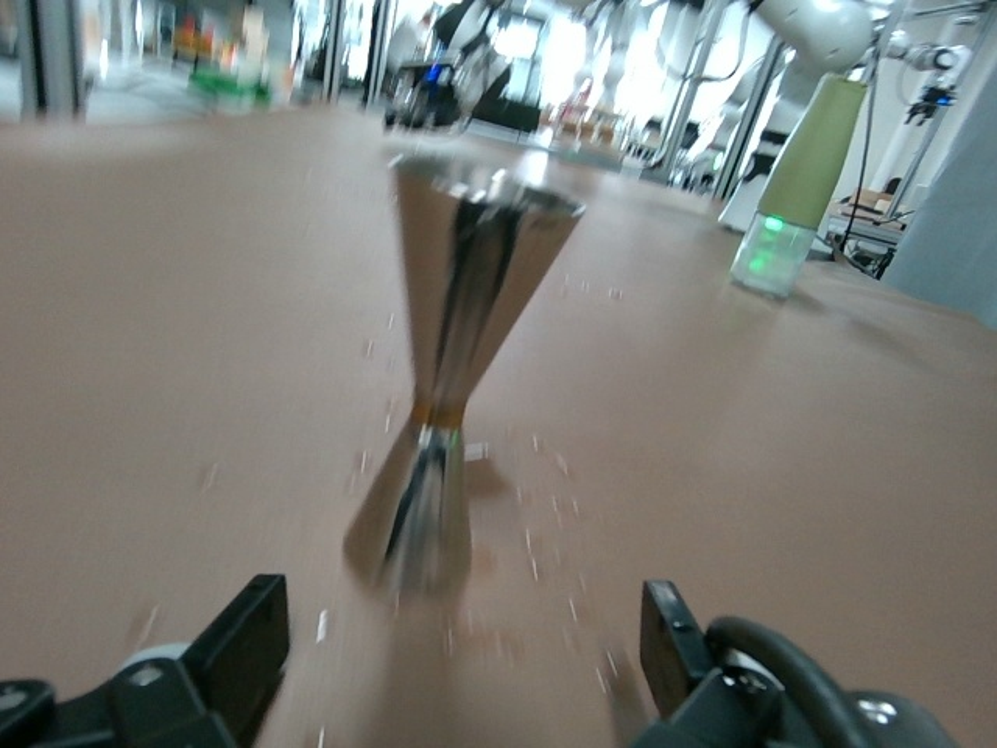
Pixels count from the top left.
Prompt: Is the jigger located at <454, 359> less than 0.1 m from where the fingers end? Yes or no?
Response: yes

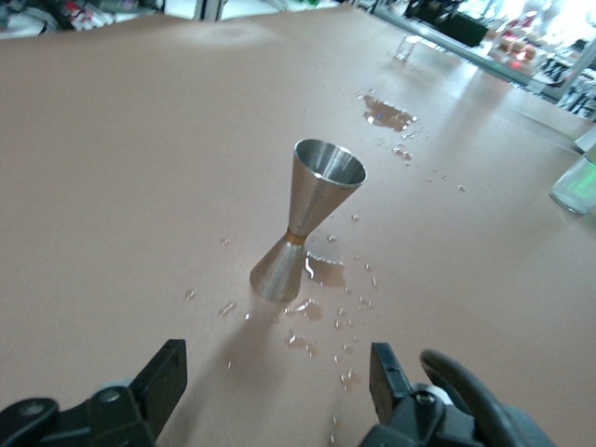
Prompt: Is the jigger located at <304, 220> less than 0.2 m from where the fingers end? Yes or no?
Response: yes

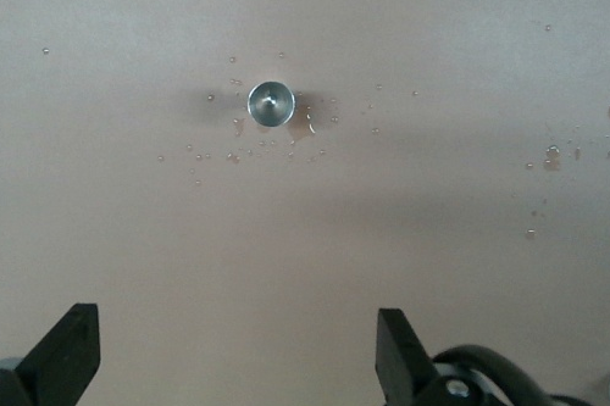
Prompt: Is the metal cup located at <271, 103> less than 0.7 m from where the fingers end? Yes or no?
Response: yes

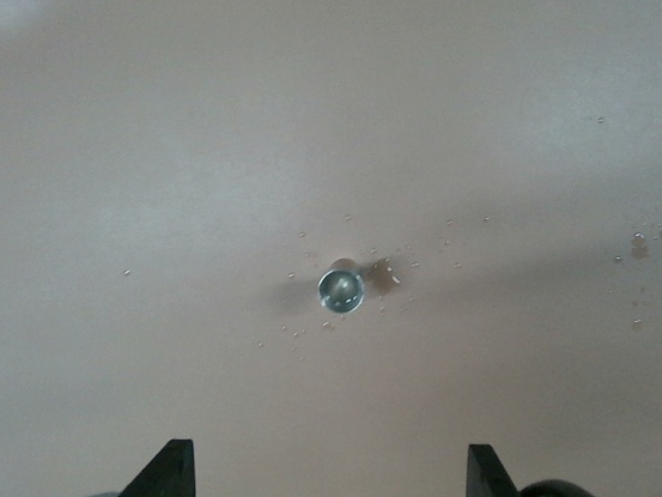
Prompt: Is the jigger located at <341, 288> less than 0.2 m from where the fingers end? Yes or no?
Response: no

